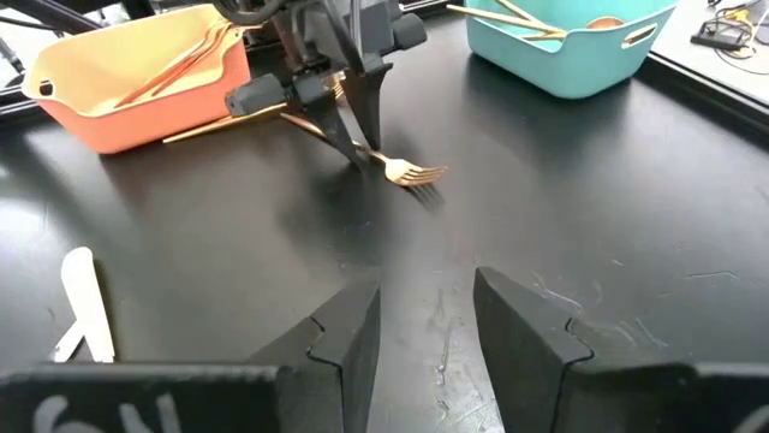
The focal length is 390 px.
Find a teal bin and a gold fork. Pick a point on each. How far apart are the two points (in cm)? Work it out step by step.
Teal bin: pixel (574, 66), depth ≈ 38.1 cm
Gold fork: pixel (404, 173), depth ≈ 35.4 cm
Gap across the image ≈ 20.1 cm
Depth gap = 38.1 − 35.4 = 2.7 cm
Distance = √(gap across the image² + depth gap²) = √(20.1² + 2.7²) = 20.3 cm
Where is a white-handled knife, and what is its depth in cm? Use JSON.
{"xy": [78, 272], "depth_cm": 29.4}
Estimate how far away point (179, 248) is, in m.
0.32
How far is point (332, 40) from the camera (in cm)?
29.1
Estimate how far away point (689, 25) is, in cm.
242.4
